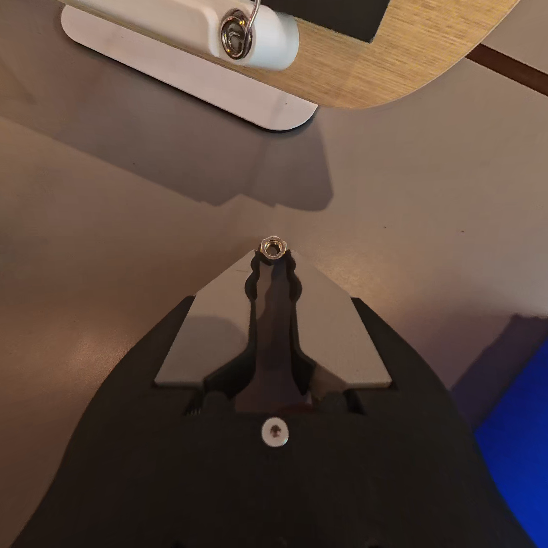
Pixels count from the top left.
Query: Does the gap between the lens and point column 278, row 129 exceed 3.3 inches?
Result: Yep.
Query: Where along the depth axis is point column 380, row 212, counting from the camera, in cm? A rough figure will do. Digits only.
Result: 16
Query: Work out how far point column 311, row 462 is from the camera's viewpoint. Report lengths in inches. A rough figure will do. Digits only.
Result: 2
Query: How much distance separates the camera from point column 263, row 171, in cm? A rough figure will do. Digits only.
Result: 17
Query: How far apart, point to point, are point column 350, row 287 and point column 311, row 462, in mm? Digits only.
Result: 119
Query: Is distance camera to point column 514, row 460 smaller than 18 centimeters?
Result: Yep.
